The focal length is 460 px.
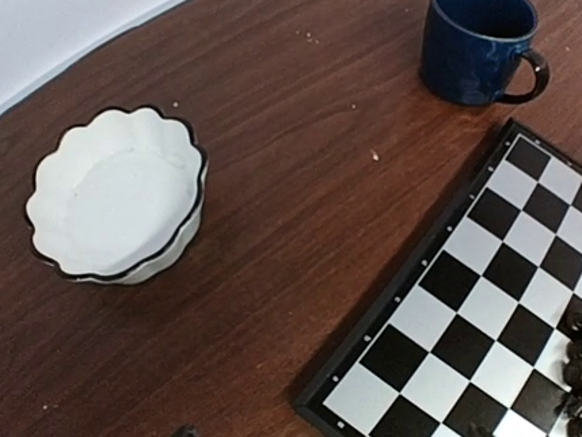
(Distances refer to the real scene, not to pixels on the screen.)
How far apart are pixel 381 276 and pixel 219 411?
0.463 ft

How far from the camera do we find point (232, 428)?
0.874ft

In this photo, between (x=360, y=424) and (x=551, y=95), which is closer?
(x=360, y=424)

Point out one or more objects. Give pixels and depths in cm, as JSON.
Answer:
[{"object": "white scalloped bowl", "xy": [115, 194], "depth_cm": 33.7}, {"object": "dark blue mug", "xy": [475, 38], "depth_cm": 29.6}, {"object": "table", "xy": [291, 120], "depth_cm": 37.1}]

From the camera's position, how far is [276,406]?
0.271m

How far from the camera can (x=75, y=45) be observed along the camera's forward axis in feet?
1.446

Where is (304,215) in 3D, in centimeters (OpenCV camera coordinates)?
(1.0, -0.2, 33.0)

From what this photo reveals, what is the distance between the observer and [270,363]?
0.932ft

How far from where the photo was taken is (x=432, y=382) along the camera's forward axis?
0.255 meters

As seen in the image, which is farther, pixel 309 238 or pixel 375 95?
pixel 375 95

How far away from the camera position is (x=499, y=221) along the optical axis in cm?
29.9

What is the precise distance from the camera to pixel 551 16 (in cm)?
42.6

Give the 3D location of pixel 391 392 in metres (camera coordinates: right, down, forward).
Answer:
(0.059, 0.104, 0.254)

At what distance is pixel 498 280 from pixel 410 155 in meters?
0.122

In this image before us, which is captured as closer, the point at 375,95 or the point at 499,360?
the point at 499,360

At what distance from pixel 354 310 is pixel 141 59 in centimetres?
31.5

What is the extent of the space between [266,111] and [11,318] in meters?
0.267

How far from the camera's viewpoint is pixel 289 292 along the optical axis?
305 mm
